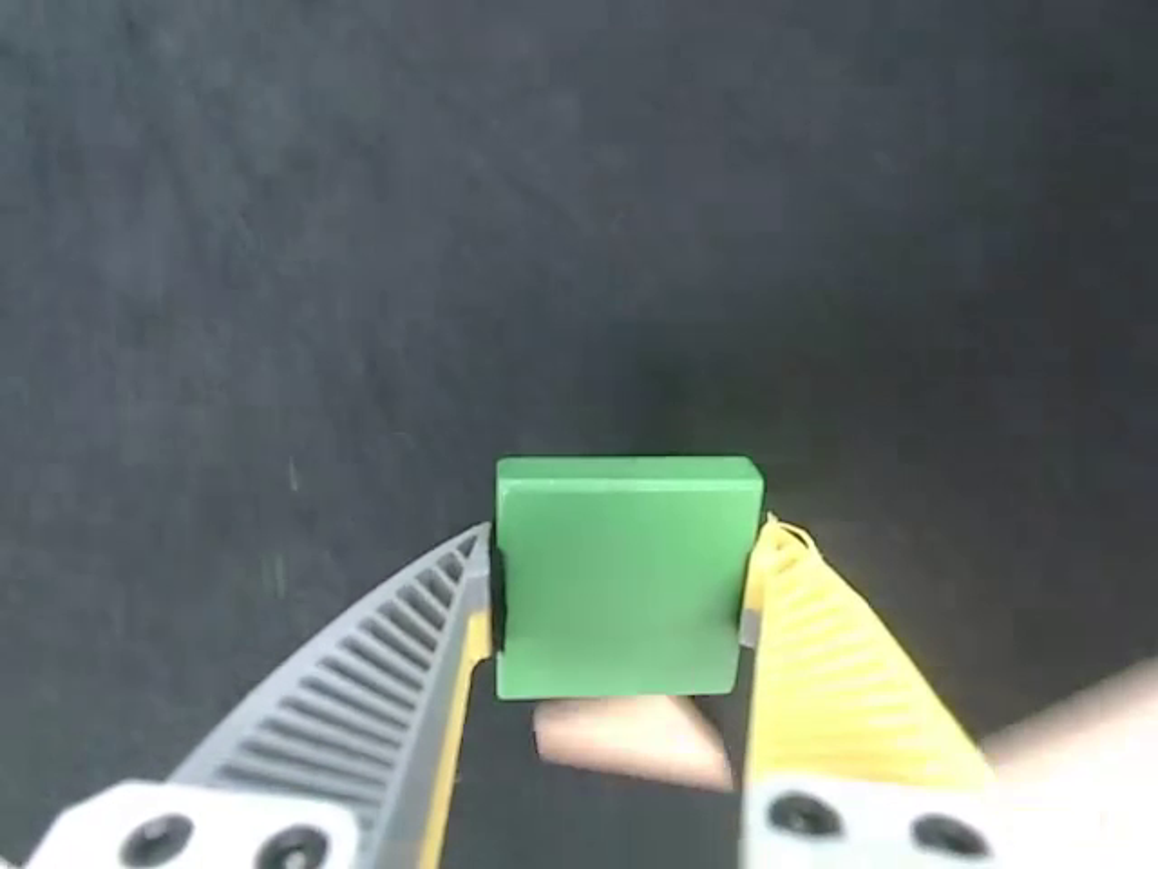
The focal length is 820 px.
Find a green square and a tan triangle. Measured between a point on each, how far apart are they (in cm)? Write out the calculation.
Green square: at (625, 551), depth ~ 12.3 cm
Tan triangle: at (645, 737), depth ~ 19.7 cm
Offset in the image plane ~ 5.7 cm
Depth offset = 19.7 - 12.3 = 7.4 cm
Distance = sqrt(offset in the image plane**2 + depth offset**2) = sqrt(5.7**2 + 7.4**2) = 9.3 cm
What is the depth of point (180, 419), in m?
0.153
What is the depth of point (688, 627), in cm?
13.0
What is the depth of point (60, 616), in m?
0.183
